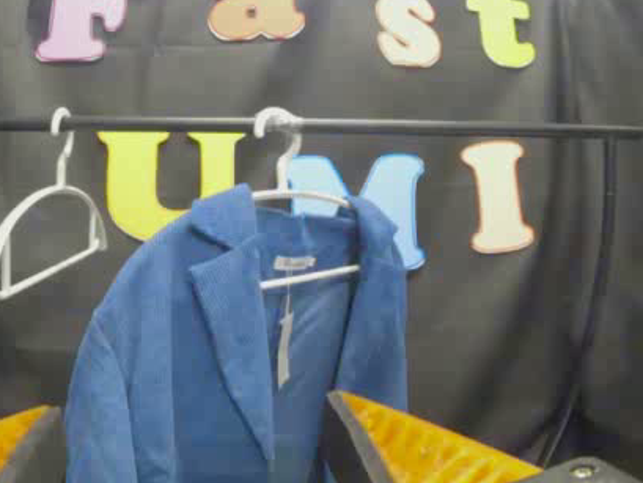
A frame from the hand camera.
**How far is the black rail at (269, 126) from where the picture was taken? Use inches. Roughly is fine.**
20 inches.

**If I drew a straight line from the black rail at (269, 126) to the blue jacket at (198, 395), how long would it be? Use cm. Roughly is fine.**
32 centimeters.

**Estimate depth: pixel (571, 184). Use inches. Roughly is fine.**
47 inches.

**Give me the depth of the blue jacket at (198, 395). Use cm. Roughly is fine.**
45 centimeters.

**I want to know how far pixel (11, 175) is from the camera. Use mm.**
955 millimeters.

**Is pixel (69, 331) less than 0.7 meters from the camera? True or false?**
False.

